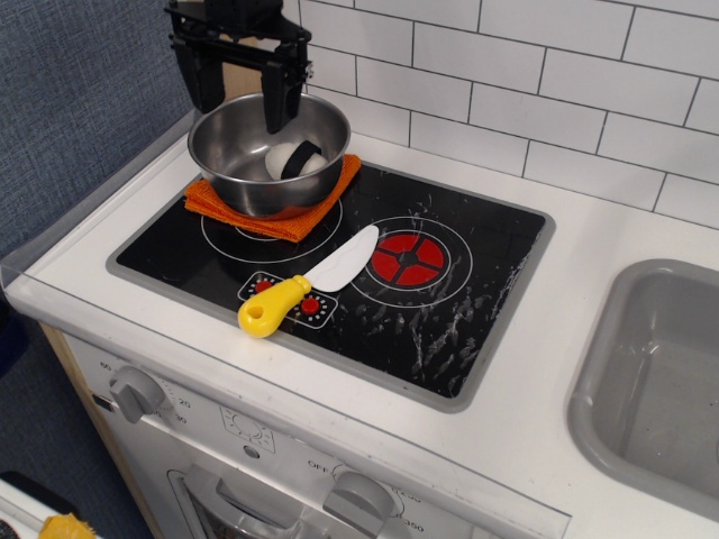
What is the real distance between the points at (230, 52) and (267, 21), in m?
0.031
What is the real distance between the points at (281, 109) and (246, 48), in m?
0.044
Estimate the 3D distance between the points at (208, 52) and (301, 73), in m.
0.069
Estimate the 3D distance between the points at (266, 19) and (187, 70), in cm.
6.4
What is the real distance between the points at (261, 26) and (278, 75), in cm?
3.2
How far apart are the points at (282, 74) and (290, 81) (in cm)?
1.1
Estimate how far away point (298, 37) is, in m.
0.399
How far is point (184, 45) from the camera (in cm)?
43.0
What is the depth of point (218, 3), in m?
0.402
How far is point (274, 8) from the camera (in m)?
0.427
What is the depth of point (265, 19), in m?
0.418
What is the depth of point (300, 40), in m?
0.399
